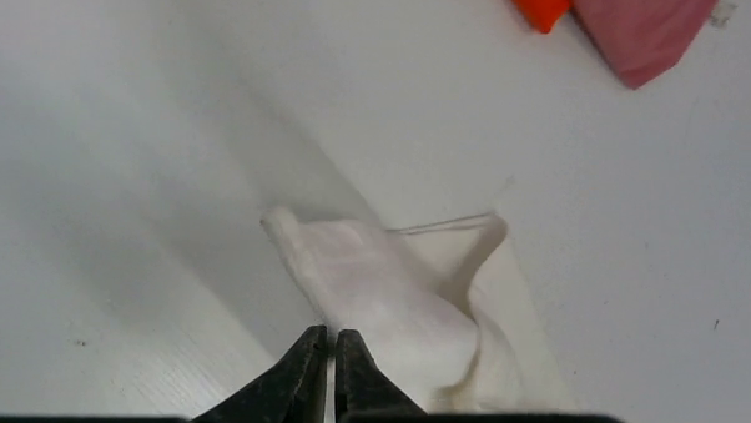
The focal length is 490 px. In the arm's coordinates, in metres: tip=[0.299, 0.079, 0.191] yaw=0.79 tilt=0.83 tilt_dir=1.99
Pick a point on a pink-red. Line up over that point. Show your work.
Pink-red: at (659, 24)
Spot straight below the gripper: (244, 278)
Error right in the image ≈ 0.280 m
Error up in the image ≈ 0.171 m
Image right, in the arm's axes = (cos(yaw), sin(yaw)) = (cos(0.79), sin(0.79)) = (0.704, 0.710)
Image up, in the arm's axes = (-sin(yaw), cos(yaw)) = (-0.710, 0.704)
Move = error right × image right + error up × image up = 0.280 × (0.704, 0.710) + 0.171 × (-0.710, 0.704) = (0.076, 0.319) m
Goal = tip + move = (0.299, 0.079) + (0.076, 0.319) = (0.375, 0.398) m
Distance to move = √(0.076² + 0.319²) = 0.328 m
Lined up to begin with (within 0.02 m)? 0.328 ≥ 0.02, so no
